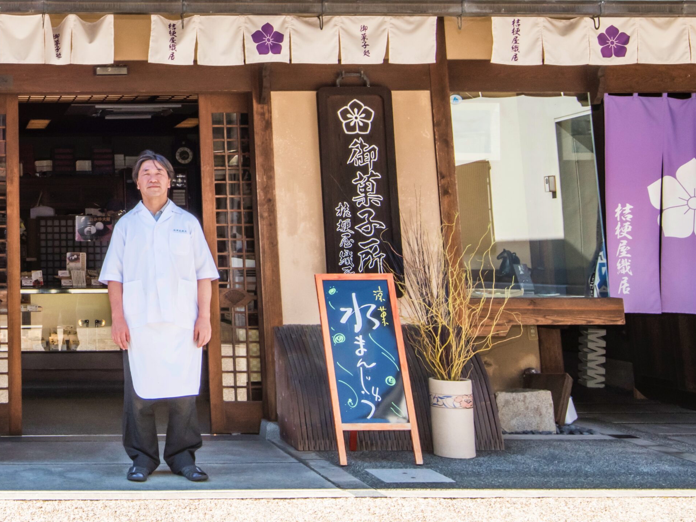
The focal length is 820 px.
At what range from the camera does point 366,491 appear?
5063 millimetres

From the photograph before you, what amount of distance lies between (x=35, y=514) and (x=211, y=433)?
2.77 metres

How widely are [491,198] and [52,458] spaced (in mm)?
4442

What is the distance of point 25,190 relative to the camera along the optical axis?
12.1m

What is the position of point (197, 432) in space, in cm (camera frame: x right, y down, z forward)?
(-99, 113, 534)

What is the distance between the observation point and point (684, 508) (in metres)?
4.90

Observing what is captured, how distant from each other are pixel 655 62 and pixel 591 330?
4.43 metres

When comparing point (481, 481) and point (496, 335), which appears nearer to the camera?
point (481, 481)

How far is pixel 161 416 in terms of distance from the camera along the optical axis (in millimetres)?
8331

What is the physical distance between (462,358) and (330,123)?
2.38 meters

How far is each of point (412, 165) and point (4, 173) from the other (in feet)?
11.6

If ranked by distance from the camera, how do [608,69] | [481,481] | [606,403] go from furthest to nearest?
[606,403] > [608,69] > [481,481]

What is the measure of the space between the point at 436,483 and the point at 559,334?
353 centimetres

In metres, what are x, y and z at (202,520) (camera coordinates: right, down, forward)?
(-0.78, 1.39, 4.37)

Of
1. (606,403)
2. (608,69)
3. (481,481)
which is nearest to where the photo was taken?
(481,481)

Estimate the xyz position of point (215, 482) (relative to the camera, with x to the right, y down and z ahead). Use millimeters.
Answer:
(-840, 1405, 5153)

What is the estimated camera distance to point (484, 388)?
6835 mm

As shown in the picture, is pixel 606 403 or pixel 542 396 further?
pixel 606 403

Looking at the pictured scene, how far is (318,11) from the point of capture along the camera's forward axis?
246 inches

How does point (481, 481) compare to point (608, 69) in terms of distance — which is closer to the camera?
point (481, 481)

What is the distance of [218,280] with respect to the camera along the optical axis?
7.11m

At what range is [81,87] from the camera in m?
7.00

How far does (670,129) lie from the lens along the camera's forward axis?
781cm
